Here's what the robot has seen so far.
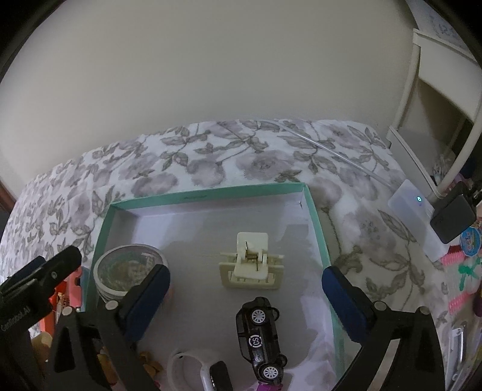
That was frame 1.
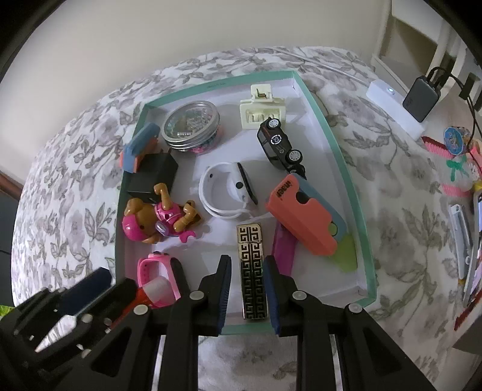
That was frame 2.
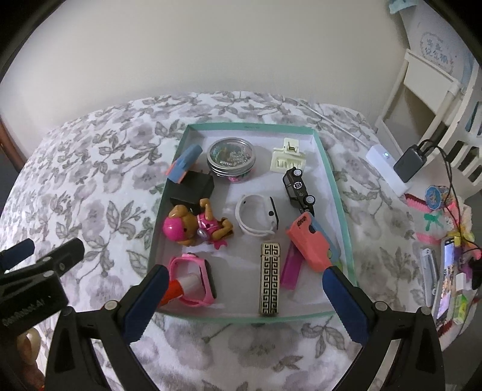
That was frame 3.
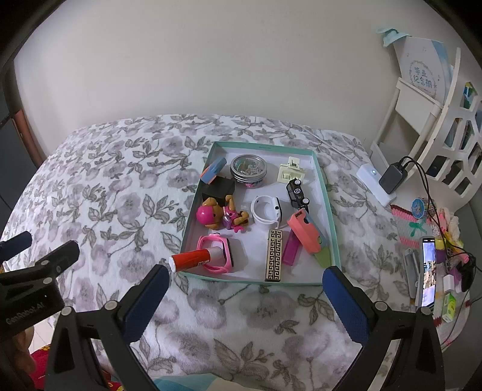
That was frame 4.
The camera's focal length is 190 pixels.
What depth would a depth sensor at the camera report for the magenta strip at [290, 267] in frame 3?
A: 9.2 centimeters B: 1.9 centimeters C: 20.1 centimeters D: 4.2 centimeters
C

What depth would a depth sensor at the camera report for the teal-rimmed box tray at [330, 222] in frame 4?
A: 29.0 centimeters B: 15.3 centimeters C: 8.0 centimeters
A

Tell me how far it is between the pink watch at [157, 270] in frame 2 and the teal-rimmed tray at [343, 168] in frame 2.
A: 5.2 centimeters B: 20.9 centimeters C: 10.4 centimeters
B

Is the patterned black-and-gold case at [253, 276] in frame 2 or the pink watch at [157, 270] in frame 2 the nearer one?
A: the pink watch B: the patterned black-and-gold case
B

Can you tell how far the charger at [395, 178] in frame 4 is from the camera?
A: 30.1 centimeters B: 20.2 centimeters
A

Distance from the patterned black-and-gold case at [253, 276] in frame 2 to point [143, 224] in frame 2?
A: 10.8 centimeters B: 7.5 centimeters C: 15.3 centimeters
A

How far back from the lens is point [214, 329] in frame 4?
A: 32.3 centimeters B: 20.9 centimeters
B

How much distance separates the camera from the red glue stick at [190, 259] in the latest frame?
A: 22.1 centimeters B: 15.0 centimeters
A

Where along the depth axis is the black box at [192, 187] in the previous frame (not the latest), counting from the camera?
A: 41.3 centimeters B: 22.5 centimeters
B

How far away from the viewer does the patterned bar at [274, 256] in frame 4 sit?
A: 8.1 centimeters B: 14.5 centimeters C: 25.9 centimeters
C

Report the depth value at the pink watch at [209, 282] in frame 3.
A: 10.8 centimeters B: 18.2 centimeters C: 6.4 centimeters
B

